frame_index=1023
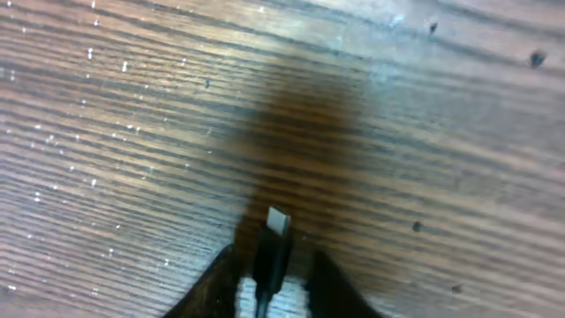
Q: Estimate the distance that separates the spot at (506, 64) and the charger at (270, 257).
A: 3.7 inches
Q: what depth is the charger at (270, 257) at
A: 3.8 inches
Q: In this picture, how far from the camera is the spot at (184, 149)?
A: 3.9 inches
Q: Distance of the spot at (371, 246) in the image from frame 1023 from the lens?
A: 3.8 inches
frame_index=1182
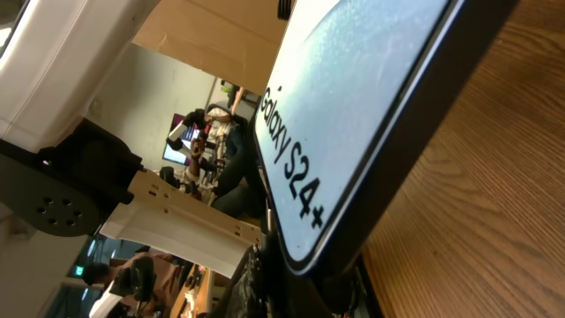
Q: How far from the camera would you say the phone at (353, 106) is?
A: 1.8 inches
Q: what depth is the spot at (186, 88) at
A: 147.3 inches
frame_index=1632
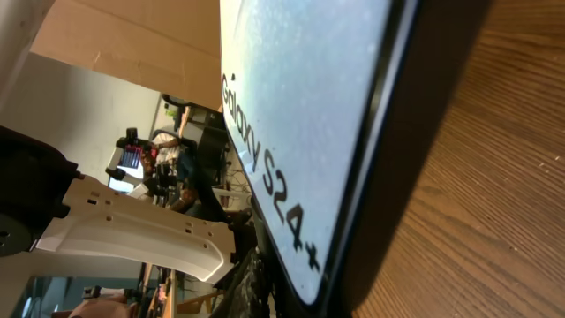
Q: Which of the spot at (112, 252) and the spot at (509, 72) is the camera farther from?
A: the spot at (112, 252)
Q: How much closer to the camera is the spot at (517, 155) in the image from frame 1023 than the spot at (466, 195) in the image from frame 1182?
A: 9.5 inches
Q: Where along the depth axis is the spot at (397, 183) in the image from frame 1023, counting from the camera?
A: 3.6 inches
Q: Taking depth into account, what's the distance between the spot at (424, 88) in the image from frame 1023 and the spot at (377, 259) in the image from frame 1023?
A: 2.2 inches
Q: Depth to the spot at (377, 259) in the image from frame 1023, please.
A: 3.8 inches
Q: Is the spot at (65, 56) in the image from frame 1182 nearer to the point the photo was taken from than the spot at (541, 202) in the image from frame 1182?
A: yes
